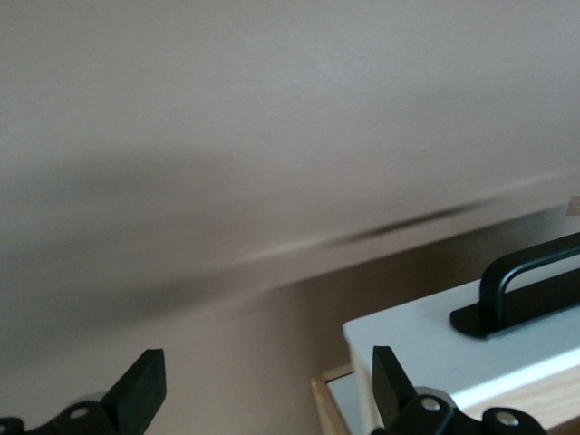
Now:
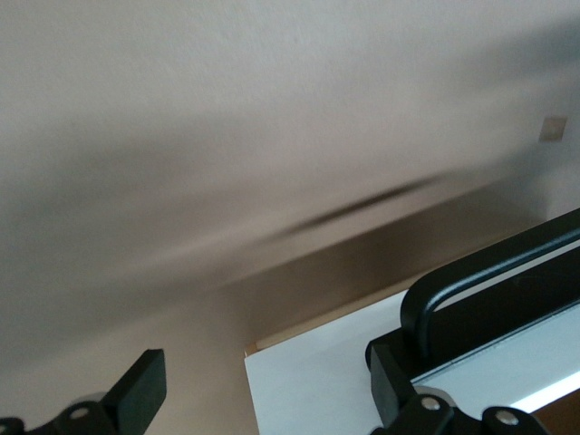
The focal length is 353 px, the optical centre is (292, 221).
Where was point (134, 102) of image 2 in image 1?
[264, 170]
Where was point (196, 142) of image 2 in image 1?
[302, 202]
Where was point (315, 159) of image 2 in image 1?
[389, 220]
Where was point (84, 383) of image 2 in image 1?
[181, 394]
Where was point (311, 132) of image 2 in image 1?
[388, 199]
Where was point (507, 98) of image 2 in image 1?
[542, 179]
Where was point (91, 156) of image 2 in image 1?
[226, 208]
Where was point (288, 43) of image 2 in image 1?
[379, 132]
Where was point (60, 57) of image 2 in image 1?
[220, 137]
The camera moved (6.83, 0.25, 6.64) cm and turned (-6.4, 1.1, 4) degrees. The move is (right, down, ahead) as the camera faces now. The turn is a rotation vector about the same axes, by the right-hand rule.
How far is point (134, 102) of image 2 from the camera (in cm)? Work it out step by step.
Match in image 1: (264, 170)
Lens distortion: small
Corrected for the turn = (264, 170) rotated by (6.4, -1.1, -4) degrees = (251, 131)
Disparity in x = 251 - 134 = 117 px
Pixels from centre = 251 - 292 = -41 px
Depth = (focal length * move right - pixels from centre * move ahead) / disparity = (353 * 6.83 - (-41) * 6.64) / 117 = (2410.99 - (-272.24)) / 117 = 2683.23 / 117 = 22.9 cm
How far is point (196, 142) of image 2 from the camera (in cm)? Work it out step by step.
Match in image 1: (302, 202)
Lens distortion: small
Corrected for the turn = (302, 202) rotated by (6.4, -1.1, -4) degrees = (293, 162)
Disparity in x = 293 - 196 = 97 px
Pixels from centre = 293 - 292 = 1 px
Depth = (focal length * move right - pixels from centre * move ahead) / disparity = (353 * 6.83 - 1 * 6.64) / 97 = (2410.99 - 6.64) / 97 = 2404.35 / 97 = 24.8 cm
